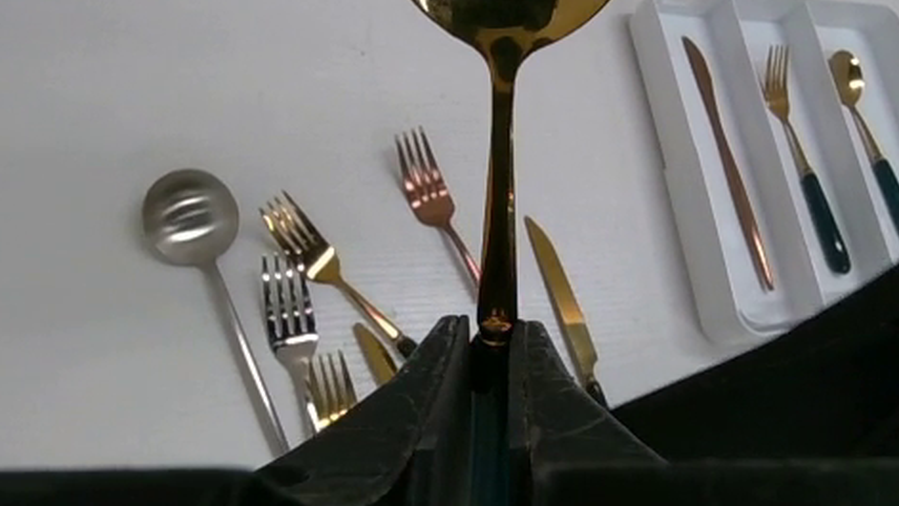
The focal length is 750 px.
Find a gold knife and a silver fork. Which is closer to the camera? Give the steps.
Gold knife: pixel (565, 308), depth ≈ 48.3 cm
Silver fork: pixel (287, 289), depth ≈ 42.0 cm
Depths: 42.0 < 48.3
Closer: silver fork
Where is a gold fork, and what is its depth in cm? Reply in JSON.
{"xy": [291, 228], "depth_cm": 43.0}
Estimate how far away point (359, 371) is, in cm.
42.4
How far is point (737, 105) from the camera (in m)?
0.592
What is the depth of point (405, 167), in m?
0.469
